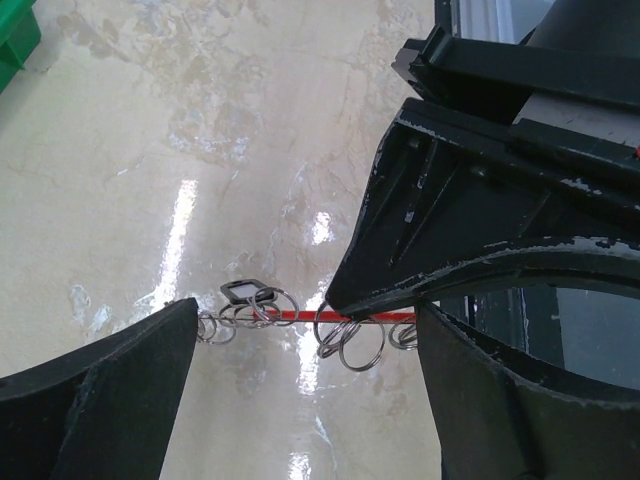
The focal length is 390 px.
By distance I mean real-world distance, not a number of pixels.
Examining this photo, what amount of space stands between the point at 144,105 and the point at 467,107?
0.338 meters

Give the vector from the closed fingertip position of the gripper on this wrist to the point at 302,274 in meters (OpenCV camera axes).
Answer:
(-0.014, 0.005, 0.222)

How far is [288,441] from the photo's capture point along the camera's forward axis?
32.4 centimetres

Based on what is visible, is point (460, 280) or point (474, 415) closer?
point (474, 415)

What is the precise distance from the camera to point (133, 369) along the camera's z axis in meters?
0.097

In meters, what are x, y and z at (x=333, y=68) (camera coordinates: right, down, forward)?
(0.008, -0.205, 0.456)

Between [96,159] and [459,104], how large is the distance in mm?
328

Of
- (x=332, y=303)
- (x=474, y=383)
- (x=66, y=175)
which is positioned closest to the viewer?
(x=474, y=383)

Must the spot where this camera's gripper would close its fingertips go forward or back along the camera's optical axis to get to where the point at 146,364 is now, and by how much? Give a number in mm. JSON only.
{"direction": "back", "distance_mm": 44}

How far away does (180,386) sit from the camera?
0.130 m

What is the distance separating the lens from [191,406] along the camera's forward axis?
309 millimetres

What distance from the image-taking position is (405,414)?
361mm

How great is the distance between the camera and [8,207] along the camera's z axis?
0.310 m

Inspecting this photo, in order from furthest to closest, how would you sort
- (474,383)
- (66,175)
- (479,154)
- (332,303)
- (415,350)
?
(415,350) → (66,175) → (332,303) → (479,154) → (474,383)

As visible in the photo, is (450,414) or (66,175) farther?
(66,175)

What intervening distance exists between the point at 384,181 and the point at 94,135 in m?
0.313

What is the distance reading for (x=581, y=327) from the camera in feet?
1.461

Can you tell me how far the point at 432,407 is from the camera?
0.409 feet

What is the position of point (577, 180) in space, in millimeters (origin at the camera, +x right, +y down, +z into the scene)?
(60, -15, 92)

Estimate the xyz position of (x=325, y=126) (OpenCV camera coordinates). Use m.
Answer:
(-0.001, -0.128, 0.428)

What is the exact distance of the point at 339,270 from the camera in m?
0.164

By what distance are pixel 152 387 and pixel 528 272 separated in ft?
0.377

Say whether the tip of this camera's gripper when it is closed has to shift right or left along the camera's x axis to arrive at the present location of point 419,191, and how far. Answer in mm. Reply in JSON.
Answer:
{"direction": "right", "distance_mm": 40}

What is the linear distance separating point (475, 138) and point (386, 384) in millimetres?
298

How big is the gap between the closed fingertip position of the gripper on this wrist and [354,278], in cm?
2.4

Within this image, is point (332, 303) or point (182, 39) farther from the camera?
point (182, 39)

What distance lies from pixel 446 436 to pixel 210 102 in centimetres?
37.7
